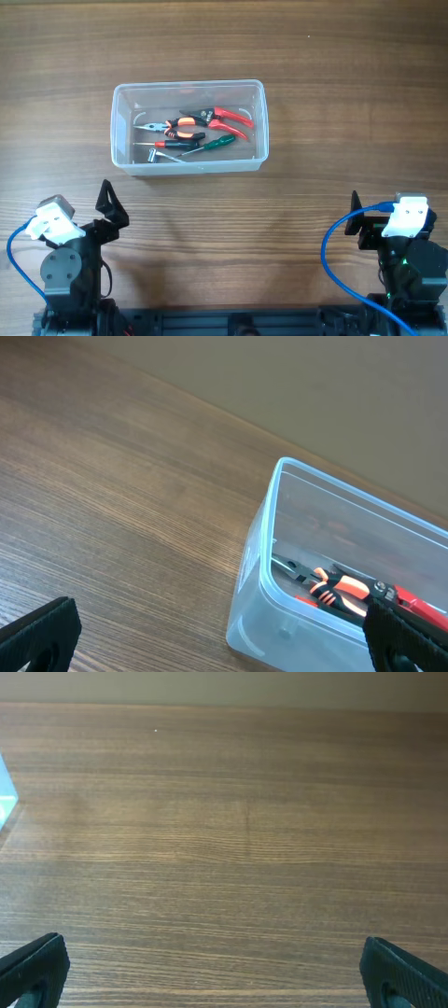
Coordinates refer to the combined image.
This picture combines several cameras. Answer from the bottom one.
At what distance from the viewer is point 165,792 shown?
374mm

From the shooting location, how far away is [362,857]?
1.039 ft

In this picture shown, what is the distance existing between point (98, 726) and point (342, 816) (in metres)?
0.401

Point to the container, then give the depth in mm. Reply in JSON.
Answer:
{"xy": [1, 770], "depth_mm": 305}

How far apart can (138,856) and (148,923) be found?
0.251 ft

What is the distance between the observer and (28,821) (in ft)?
1.057

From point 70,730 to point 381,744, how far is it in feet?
1.653

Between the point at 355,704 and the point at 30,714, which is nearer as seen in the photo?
the point at 30,714

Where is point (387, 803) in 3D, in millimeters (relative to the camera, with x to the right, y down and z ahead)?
(205, -45, 384)

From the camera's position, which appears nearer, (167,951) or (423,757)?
(167,951)

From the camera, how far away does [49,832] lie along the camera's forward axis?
0.313m

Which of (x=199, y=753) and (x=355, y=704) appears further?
(x=355, y=704)

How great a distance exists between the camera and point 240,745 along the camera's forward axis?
18.42 inches

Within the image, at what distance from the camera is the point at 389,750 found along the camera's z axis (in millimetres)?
485

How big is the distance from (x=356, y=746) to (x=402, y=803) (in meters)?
0.146

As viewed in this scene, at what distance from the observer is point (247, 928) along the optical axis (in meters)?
0.250

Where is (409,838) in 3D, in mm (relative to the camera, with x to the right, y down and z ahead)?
(206, -2, 341)

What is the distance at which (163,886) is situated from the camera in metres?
0.274
